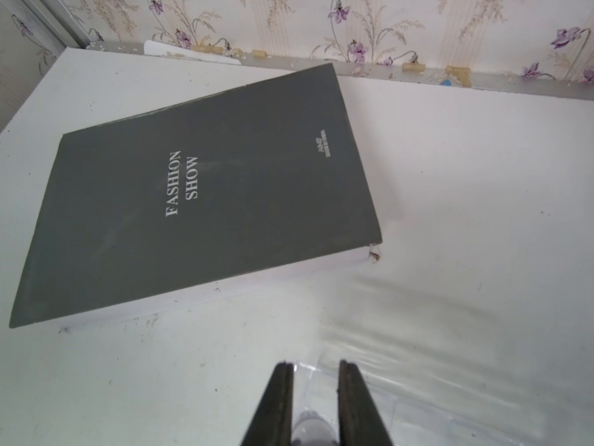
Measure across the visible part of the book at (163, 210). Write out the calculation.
Physical size ≈ 26.9 cm
Edges: (29, 246), (359, 158)
Apparent size = √((359 − 29)² + (246 − 158)²) = 342 px
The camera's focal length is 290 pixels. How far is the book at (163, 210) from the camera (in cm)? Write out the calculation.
Depth = focal length × physical size ÷ apparent size = 290 × 26.9 ÷ 342 = 22.8 cm
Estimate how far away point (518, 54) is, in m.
0.298
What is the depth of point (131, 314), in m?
0.236
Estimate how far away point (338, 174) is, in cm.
22.1
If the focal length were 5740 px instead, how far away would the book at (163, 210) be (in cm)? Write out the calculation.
Depth = focal length × physical size ÷ apparent size = 5740 × 26.9 ÷ 342 = 451.5 cm
